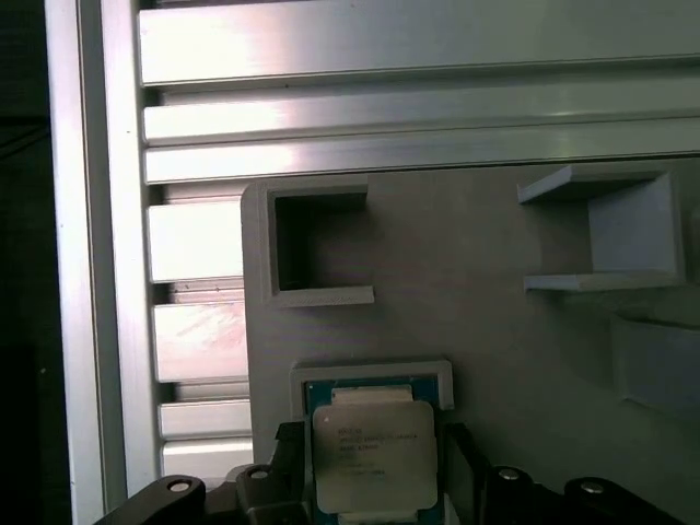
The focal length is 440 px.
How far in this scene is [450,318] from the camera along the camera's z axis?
0.168m

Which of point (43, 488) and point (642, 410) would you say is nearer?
point (642, 410)

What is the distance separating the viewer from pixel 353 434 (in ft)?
0.494

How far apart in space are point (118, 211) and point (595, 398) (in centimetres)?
20.3

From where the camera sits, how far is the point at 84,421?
17.2 centimetres

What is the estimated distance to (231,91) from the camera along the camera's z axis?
179 mm

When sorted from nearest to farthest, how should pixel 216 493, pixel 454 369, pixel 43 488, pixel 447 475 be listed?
pixel 216 493
pixel 447 475
pixel 454 369
pixel 43 488

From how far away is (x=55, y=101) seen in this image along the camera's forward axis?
17.3 centimetres

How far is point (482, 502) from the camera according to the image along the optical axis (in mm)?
108

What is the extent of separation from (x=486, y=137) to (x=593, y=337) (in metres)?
0.090

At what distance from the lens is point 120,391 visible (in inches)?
6.85

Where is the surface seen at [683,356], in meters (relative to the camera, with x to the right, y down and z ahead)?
(0.106, 0.028, 0.136)

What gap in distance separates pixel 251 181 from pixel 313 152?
28 millimetres

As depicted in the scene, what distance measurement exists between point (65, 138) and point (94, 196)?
0.085ft

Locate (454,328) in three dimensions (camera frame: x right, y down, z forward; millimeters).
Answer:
(41, 24, 168)

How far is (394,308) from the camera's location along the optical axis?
16.8 cm

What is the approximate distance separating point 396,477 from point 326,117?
139mm

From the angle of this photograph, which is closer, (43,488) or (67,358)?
(67,358)

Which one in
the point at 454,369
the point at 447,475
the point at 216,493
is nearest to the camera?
the point at 216,493

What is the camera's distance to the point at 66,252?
0.172 meters

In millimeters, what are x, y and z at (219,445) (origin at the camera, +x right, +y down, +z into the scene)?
(-52, 72, 173)

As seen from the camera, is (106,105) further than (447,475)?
Yes

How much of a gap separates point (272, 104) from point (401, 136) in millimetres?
54
